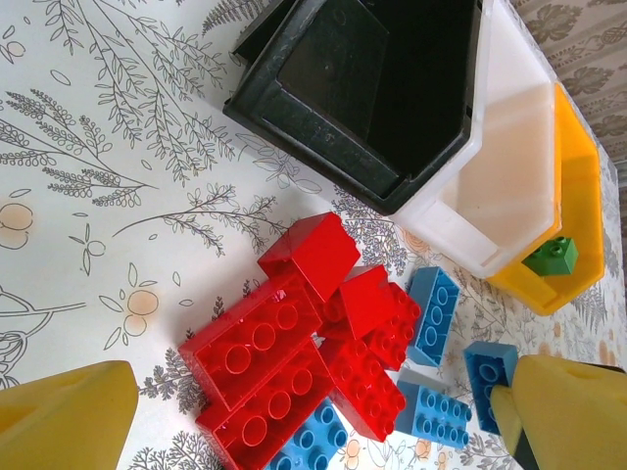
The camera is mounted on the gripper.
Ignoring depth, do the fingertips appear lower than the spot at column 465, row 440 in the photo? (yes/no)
No.
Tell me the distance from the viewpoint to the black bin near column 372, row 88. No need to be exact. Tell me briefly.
It's about 29 centimetres away.
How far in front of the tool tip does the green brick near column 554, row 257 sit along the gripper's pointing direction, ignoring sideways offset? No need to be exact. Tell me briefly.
I'd say 22 centimetres.
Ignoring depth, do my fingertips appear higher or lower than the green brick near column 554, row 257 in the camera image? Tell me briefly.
In the camera image, the fingertips appear lower than the green brick near column 554, row 257.
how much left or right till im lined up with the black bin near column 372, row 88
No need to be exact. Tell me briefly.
4 centimetres to the right, more or less.
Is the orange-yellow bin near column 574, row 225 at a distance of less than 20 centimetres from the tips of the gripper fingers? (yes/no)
no
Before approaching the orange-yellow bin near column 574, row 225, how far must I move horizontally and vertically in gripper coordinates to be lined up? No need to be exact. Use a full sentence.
The gripper should go 25 centimetres to the right and 8 centimetres down.
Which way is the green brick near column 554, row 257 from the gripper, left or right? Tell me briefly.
Right, I think.
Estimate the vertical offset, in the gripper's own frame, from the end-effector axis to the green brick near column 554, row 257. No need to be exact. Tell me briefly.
Move the gripper 9 centimetres down.
